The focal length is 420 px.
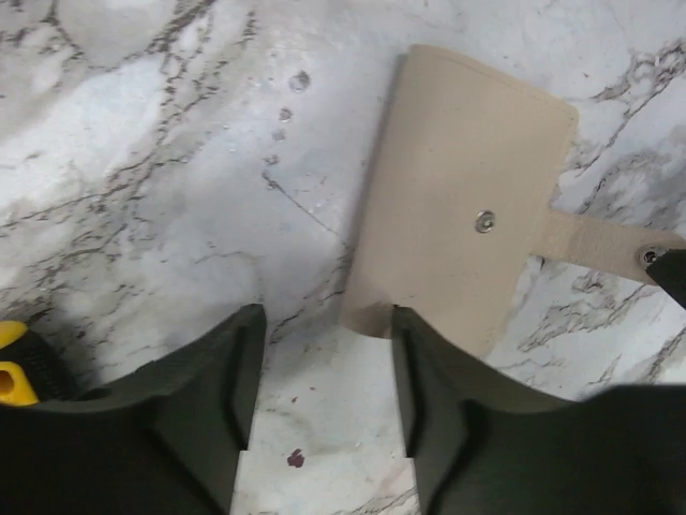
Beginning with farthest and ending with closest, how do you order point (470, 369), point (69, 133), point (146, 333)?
point (146, 333)
point (69, 133)
point (470, 369)

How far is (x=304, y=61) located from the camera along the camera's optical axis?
14.5 cm

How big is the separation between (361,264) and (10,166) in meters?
0.117

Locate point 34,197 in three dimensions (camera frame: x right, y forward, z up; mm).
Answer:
(-98, 130, 20)

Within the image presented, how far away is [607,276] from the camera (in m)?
0.218

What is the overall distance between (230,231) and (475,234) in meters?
0.092

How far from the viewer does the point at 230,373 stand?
0.103 metres

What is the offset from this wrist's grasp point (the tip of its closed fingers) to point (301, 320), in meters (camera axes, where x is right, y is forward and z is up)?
(-0.011, 0.020, -0.004)

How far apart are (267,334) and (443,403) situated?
105 millimetres

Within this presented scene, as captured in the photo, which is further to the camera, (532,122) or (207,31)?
(532,122)

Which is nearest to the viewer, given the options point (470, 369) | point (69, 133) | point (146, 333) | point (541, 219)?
point (470, 369)

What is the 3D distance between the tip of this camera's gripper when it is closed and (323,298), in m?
0.022

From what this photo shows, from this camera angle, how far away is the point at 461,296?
16.9 centimetres

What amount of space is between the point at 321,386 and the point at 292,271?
54 millimetres

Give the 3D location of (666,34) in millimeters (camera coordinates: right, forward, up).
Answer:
(146, 190, 104)

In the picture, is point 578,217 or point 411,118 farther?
point 578,217

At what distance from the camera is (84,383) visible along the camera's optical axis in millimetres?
149

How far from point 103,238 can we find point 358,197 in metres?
0.091

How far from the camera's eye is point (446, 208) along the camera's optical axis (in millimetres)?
155

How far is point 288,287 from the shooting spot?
164 mm

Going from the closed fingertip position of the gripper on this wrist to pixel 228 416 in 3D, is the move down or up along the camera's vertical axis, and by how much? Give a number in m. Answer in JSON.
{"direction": "down", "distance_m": 0.018}

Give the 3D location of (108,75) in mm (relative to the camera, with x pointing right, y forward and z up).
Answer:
(-73, 128, 58)

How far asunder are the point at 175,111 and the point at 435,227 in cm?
9.8

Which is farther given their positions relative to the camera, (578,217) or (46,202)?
(578,217)

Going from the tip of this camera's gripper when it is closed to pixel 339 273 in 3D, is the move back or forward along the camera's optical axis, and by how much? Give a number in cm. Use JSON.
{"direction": "forward", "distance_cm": 2.0}

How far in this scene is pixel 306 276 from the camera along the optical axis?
16.5cm

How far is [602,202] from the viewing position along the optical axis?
20.4 cm
